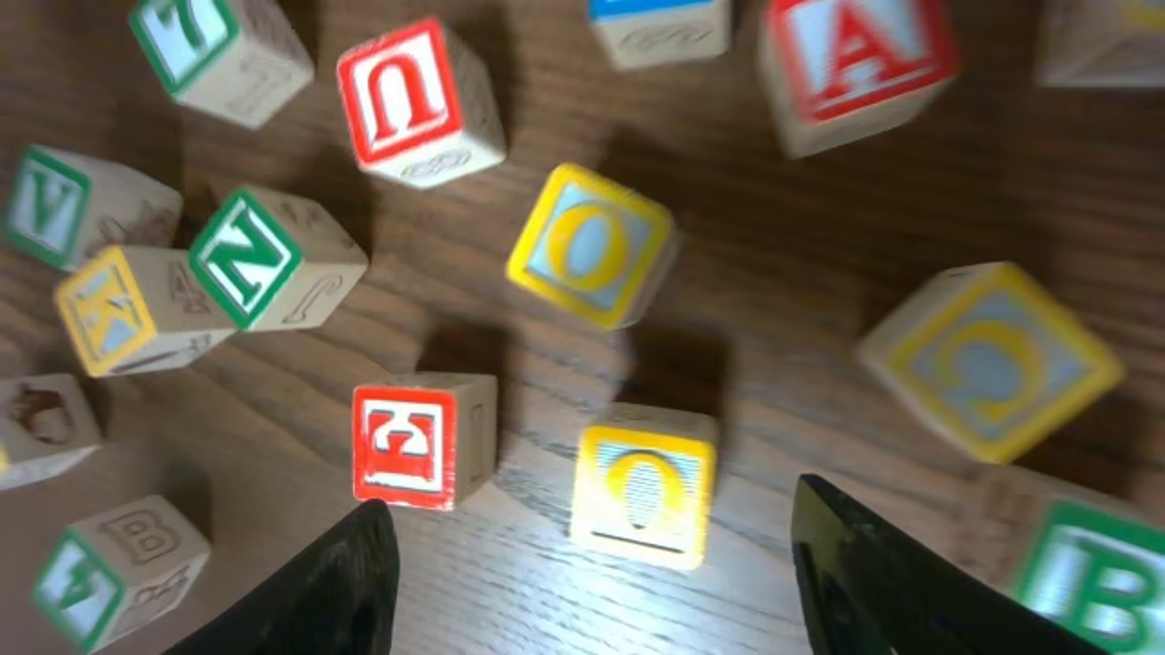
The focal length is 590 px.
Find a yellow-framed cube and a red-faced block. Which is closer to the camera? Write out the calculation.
Yellow-framed cube: at (985, 355), depth ≈ 11.4 cm
Red-faced block: at (423, 415), depth ≈ 14.6 cm
Compare the depths: 11.4 < 14.6
Closer: yellow-framed cube
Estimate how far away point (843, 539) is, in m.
0.077
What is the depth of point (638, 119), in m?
0.160
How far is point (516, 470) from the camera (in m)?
0.173
